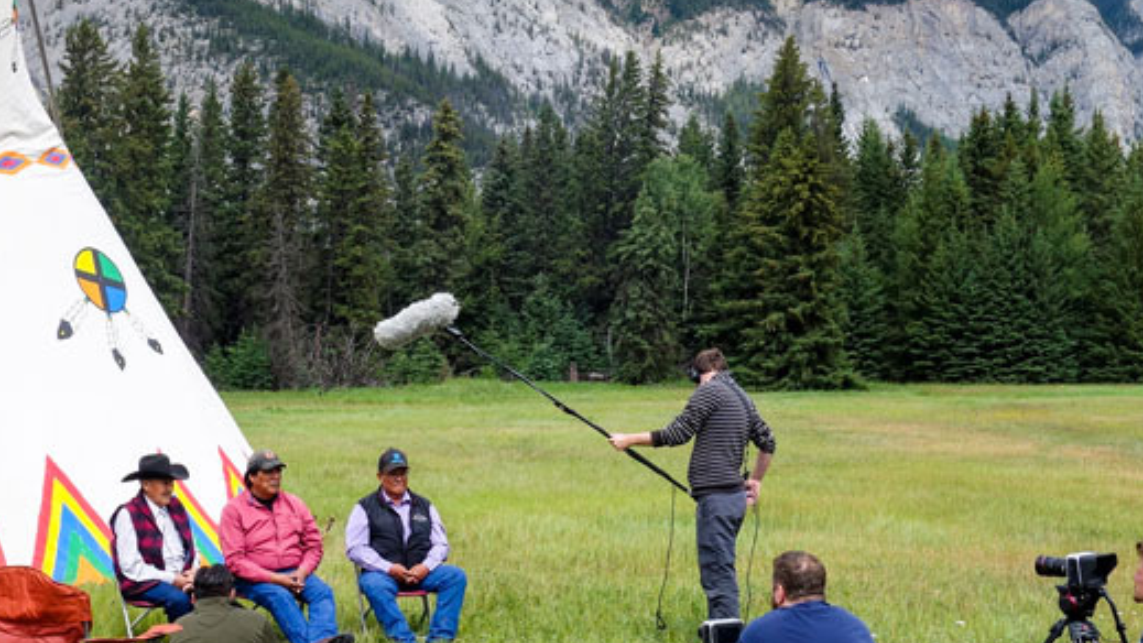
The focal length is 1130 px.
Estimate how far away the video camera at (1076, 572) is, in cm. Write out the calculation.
Edge pixels: (1034, 563), (1116, 567)
Physical size ≈ 36.6 cm
Apparent size = √((1116 − 1034)² + (567 − 563)²) = 82 px
Distance = focal length × physical size ÷ apparent size = 1130 × 36.6 ÷ 82 = 504.4 cm
